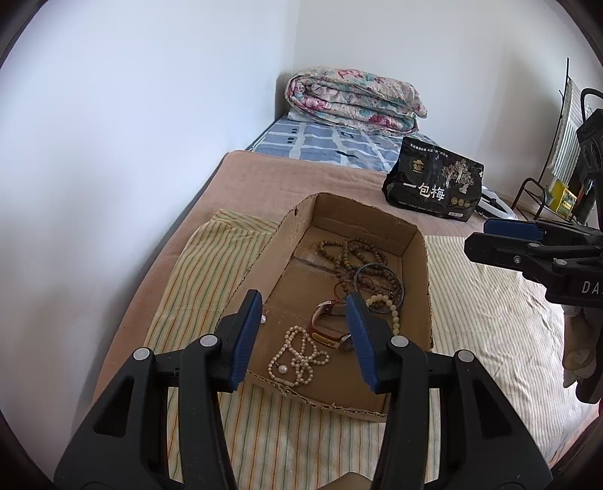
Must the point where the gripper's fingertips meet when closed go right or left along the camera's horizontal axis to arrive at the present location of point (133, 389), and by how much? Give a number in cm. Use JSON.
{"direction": "left", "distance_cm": 5.2}

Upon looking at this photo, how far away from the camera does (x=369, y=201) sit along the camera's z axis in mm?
469

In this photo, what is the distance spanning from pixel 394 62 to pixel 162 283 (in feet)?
5.725

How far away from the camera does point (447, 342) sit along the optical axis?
229 millimetres

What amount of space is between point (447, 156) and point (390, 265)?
298mm

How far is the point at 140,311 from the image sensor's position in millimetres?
214

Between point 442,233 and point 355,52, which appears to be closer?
point 442,233

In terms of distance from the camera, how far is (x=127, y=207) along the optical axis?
23.0 centimetres

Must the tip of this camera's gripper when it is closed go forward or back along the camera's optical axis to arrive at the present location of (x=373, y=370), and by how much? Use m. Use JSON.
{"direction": "back", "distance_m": 0.066}

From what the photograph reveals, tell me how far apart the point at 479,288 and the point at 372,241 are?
0.700ft

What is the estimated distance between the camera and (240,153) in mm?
545

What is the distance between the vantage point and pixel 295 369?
0.633 ft

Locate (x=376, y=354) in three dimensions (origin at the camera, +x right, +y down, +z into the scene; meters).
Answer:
(0.026, 0.041, 0.071)

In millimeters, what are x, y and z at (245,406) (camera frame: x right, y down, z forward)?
(-51, 152, 165)

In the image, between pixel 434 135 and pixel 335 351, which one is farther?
pixel 434 135

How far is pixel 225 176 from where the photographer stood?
469mm

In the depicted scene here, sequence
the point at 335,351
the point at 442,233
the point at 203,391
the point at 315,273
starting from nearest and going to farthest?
the point at 203,391 < the point at 335,351 < the point at 315,273 < the point at 442,233

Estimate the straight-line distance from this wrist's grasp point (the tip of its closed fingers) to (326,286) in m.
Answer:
0.151

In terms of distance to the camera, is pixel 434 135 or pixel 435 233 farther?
pixel 434 135

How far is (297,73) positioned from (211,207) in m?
0.893

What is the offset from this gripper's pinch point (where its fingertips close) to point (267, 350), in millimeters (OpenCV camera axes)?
(-33, 74, 75)

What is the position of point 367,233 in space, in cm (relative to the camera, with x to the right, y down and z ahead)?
(9.9, -0.7, 34.0)

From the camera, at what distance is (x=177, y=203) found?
0.358m

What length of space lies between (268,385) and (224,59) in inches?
22.40

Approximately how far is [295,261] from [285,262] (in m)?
0.017

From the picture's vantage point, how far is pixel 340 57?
3.890 feet

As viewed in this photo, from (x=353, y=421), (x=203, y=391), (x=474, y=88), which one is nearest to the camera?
(x=203, y=391)
